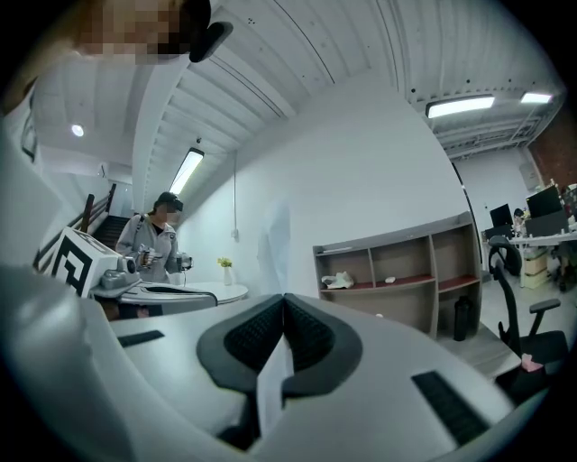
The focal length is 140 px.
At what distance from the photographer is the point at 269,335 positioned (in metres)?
0.083

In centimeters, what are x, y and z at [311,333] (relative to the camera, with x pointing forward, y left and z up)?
(7.3, -1.5, -6.6)

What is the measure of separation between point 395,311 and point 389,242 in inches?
16.49

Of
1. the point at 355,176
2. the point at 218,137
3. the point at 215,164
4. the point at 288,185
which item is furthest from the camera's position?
the point at 215,164

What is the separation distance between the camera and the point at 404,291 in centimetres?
58.2

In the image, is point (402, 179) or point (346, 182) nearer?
point (402, 179)

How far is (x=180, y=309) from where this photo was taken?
0.104 meters

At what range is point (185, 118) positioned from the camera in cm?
113.4

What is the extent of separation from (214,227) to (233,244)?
627 mm

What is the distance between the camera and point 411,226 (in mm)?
612

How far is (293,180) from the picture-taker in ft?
3.760

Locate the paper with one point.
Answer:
(274, 239)

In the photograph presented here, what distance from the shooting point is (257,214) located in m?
1.380

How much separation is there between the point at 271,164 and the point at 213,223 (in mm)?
1335

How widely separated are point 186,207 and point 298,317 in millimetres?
4166

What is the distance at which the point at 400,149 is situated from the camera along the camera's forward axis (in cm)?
65.1

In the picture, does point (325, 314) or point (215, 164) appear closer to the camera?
point (325, 314)

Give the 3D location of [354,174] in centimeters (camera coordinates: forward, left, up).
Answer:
(83.6, -46.0, 36.6)
